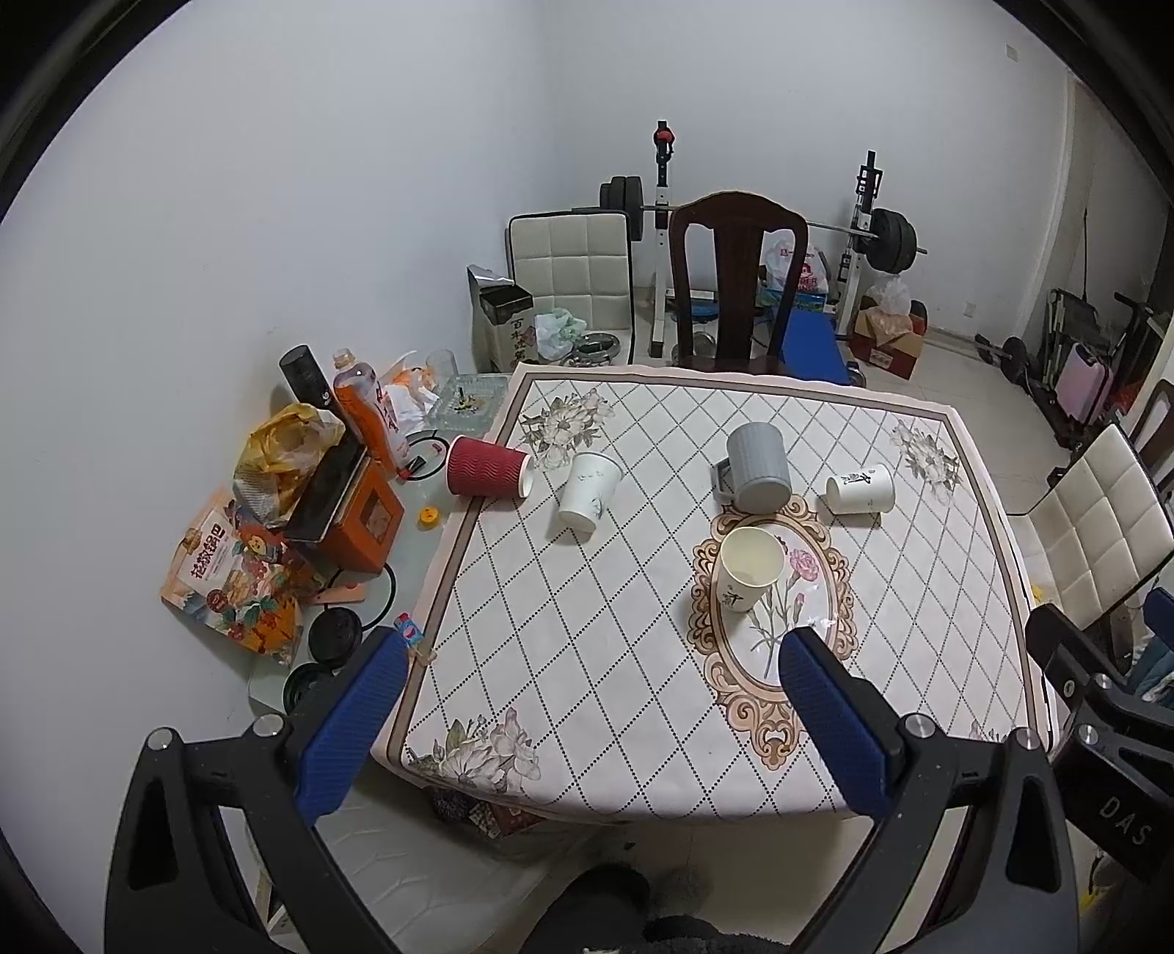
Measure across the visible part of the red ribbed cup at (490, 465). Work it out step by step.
Physical size ~ 7.3 cm
Endpoints: (488, 497), (492, 443)
Size in pixels = sqrt((492 - 488)**2 + (497 - 443)**2) = 54 px
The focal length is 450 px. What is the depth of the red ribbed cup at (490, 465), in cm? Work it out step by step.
Depth = focal length * physical size / size in pixels = 450 * 7.3 / 54 = 60.8 cm
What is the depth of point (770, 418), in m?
0.701
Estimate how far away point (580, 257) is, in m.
1.312
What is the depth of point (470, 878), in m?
0.465
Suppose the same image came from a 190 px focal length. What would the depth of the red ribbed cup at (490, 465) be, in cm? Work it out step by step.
Depth = focal length * physical size / size in pixels = 190 * 7.3 / 54 = 25.7 cm
